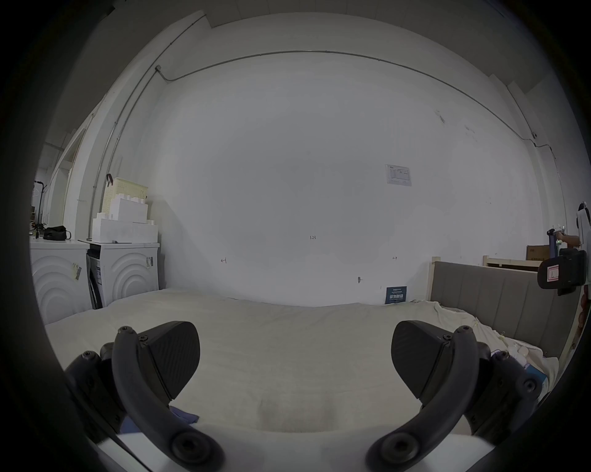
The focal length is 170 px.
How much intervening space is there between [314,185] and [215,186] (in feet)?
2.54

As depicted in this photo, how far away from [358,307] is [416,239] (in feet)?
2.21

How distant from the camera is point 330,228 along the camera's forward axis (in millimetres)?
1174

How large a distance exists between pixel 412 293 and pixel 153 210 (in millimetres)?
2366

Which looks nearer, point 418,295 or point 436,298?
point 436,298

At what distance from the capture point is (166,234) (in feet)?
4.17

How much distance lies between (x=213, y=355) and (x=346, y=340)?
525mm

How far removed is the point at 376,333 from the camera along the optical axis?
26.28 inches

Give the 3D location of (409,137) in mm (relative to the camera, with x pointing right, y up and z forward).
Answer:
(987, 860, 1145)

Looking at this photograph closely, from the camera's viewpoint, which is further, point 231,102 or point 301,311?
point 231,102

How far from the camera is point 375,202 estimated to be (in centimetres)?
115.8

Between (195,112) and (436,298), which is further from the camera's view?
(195,112)

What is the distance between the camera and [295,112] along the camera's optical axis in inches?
48.38

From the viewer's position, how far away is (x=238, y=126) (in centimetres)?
126.0

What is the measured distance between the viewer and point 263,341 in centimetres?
61.2

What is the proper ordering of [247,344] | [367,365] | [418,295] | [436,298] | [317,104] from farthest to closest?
[317,104] → [418,295] → [436,298] → [247,344] → [367,365]

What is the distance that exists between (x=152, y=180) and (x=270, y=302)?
1644 millimetres

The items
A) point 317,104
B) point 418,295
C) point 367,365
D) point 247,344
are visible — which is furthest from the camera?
point 317,104

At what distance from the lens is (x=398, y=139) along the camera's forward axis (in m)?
1.15

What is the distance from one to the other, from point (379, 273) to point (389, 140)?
106.9cm

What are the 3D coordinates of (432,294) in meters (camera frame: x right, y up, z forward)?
(0.994, -0.426, 0.975)

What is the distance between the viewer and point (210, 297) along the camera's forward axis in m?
1.06

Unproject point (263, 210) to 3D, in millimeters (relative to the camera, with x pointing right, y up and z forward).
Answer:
(-227, 184, 1212)
